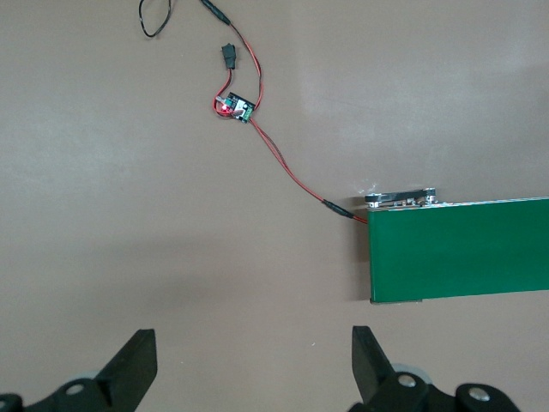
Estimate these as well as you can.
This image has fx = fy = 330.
viewer distance to pixel (168, 299): 610 mm
point-to-point distance pixel (165, 25)–pixel (6, 184): 397 mm
pixel (182, 224) distance to camera: 593 mm
pixel (168, 299) → pixel (352, 183) length: 394 mm
depth at pixel (286, 378): 626 mm
distance from pixel (286, 378) to pixel (268, 93): 521 mm
pixel (6, 184) observed depth: 587 mm
